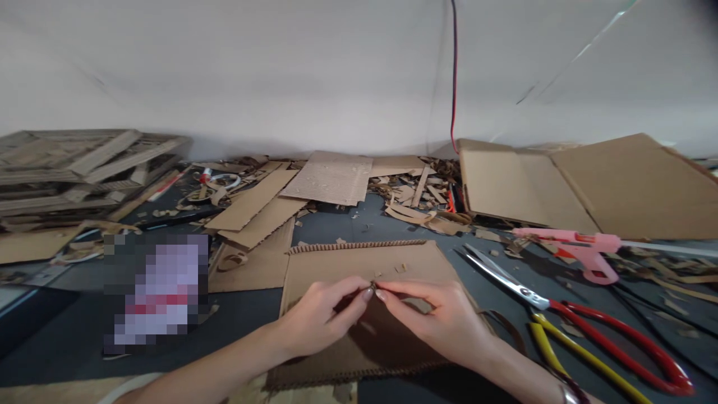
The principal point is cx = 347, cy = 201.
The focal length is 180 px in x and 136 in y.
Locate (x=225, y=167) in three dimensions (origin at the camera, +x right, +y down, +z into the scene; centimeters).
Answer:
(-34.9, -12.9, 50.9)

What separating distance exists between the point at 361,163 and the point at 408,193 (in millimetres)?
171

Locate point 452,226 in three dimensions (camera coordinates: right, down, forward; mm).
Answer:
(194, 61, 328)

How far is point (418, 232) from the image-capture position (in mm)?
341

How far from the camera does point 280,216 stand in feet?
1.096

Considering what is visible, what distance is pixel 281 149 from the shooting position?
0.545 metres

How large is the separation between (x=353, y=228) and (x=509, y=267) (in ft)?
0.873

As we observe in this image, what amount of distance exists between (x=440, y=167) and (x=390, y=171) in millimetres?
172

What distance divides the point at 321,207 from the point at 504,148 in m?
0.568

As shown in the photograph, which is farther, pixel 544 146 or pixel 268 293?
pixel 544 146

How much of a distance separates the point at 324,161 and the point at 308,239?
0.963 ft

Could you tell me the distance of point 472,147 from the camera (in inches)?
19.44

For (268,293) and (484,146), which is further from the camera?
(484,146)

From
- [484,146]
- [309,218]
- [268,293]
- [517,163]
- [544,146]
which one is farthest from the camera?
[544,146]

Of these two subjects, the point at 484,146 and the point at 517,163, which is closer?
the point at 517,163

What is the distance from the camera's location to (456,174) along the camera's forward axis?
486mm

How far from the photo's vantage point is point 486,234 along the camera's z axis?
1.101 feet

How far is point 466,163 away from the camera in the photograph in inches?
17.31

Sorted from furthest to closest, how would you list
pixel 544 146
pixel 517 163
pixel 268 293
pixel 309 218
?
pixel 544 146 → pixel 517 163 → pixel 309 218 → pixel 268 293

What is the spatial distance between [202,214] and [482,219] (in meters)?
0.576

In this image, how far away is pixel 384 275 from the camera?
0.261m

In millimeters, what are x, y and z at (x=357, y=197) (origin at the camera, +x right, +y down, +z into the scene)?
(22, -10, 384)

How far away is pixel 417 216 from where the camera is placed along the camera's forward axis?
367 millimetres
